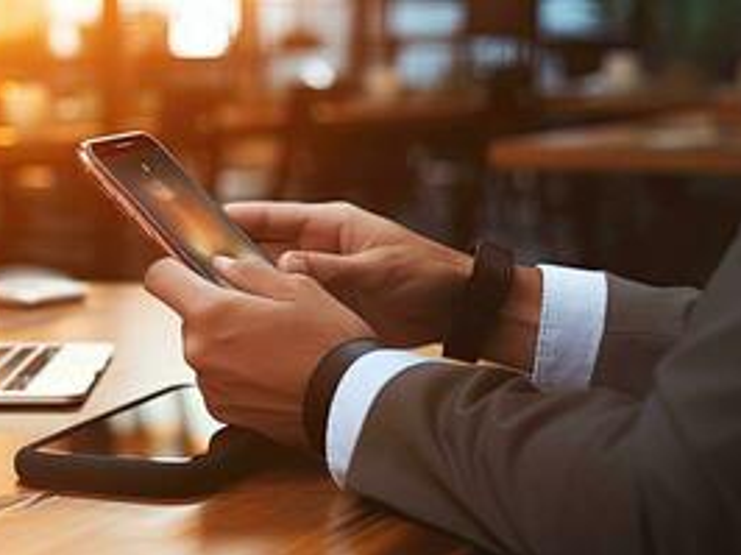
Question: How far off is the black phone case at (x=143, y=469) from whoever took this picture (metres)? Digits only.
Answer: 1.550

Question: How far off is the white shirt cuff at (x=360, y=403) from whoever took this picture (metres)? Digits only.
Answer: 1.511

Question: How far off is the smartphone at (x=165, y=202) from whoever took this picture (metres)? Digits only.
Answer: 1.695

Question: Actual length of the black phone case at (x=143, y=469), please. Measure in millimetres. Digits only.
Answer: 152

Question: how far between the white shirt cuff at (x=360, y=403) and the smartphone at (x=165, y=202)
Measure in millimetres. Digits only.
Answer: 250

